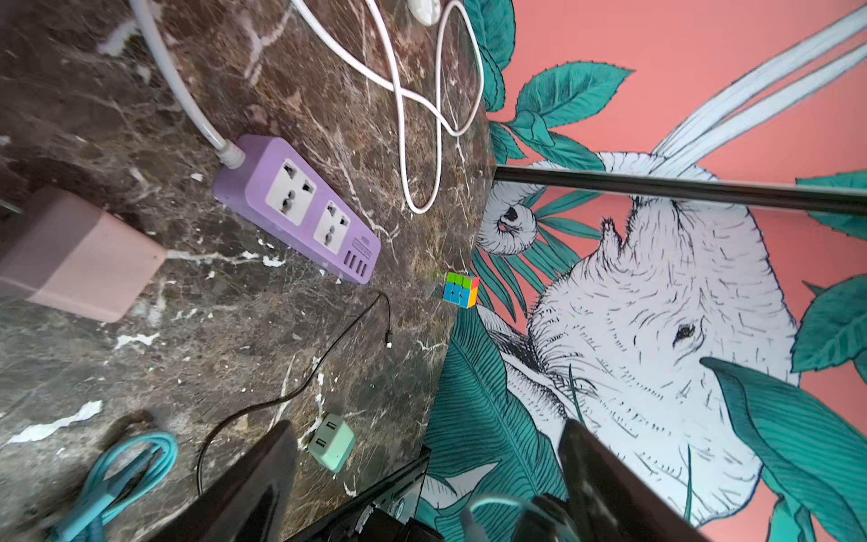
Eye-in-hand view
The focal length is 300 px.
- A point further along the ray from the purple power strip past the pink wall adapter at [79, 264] lies on which side of the pink wall adapter, left or right?
- Left
- If the purple power strip and the pink wall adapter traded places, would the purple power strip end up to the left or right of the pink wall adapter?
- Left
- Suppose we store range-from-camera for the pink wall adapter and the purple power strip. Which gets the minimum of the two ranges, the pink wall adapter or the purple power strip?
- The pink wall adapter
- Imagine walking toward the camera from a point far beyond both objects along its line of sight. Which would you reach first, the pink wall adapter or the purple power strip?
- The purple power strip
